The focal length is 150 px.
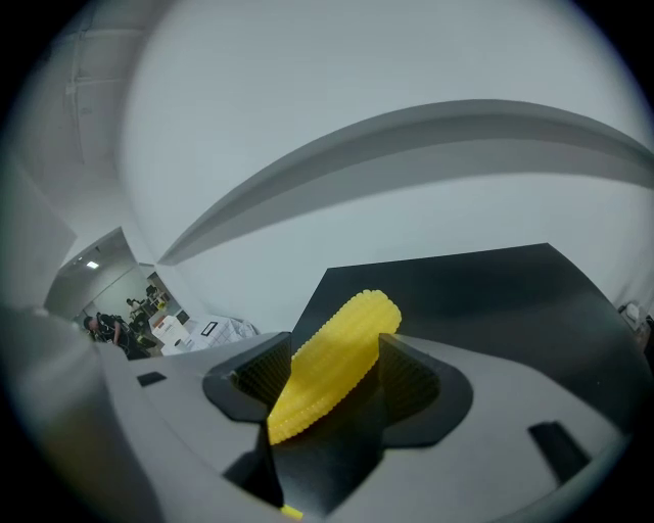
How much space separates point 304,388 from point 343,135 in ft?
1.184

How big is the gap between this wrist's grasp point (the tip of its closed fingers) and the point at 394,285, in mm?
146

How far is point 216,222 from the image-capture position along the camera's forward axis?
65.6cm

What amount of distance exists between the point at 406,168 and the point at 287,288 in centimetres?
67.5

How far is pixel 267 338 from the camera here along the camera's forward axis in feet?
0.294

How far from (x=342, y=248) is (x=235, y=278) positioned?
72.8cm

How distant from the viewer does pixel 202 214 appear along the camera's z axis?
423mm

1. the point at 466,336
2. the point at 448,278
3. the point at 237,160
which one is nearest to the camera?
the point at 466,336

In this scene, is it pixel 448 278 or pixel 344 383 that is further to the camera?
pixel 448 278

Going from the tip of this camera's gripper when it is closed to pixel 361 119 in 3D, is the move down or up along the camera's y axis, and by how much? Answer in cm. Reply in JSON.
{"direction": "up", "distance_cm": 27.2}

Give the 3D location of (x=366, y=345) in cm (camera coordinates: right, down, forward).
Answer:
(2.7, 6.6, 10.8)

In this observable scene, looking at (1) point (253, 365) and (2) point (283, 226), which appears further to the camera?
(2) point (283, 226)

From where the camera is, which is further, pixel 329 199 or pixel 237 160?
pixel 329 199

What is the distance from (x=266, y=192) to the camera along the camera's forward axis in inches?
19.20

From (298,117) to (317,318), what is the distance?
0.331 meters

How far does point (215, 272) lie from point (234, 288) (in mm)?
186

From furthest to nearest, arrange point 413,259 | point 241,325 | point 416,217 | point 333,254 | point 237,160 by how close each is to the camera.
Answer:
point 241,325, point 333,254, point 416,217, point 237,160, point 413,259

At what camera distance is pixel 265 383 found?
0.230 ft

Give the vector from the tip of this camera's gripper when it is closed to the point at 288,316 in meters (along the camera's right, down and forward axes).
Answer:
(-0.246, 0.287, 0.771)

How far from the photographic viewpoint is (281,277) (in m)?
0.703

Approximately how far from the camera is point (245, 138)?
25.6 cm

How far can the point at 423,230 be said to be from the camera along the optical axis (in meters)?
0.402

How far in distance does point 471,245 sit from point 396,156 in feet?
1.113

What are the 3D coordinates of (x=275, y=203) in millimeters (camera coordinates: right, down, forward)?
(-193, -193, 503)

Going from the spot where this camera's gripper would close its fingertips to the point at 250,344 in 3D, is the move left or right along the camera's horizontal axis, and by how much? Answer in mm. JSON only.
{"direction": "left", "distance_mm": 40}

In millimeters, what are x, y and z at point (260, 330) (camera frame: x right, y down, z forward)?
(-602, 604, 1179)

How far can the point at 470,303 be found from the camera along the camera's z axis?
0.470 feet
